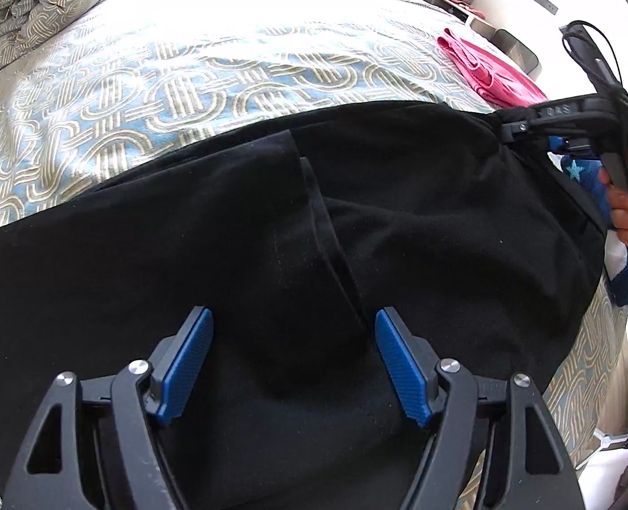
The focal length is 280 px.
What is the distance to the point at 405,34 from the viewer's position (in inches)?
12.22

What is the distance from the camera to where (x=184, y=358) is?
7.7 centimetres

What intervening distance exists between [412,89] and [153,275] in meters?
0.282

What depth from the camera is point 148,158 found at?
0.154 meters

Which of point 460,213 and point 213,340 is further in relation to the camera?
point 460,213

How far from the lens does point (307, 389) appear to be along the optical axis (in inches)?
4.48

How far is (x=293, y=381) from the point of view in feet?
0.374

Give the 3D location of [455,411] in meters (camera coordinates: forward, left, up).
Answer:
(0.055, -0.037, -0.040)

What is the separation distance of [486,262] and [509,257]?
0.082ft

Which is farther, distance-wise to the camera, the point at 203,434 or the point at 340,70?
the point at 340,70

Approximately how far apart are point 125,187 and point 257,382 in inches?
4.67

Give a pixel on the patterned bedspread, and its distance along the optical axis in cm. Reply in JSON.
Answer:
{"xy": [126, 84], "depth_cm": 18.0}

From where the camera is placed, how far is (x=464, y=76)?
28.1 cm

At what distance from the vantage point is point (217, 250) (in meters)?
0.119

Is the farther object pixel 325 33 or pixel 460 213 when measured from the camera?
pixel 325 33

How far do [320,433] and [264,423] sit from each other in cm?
2.5

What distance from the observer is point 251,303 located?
0.118m

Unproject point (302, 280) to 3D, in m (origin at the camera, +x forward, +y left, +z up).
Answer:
(0.121, 0.005, -0.011)
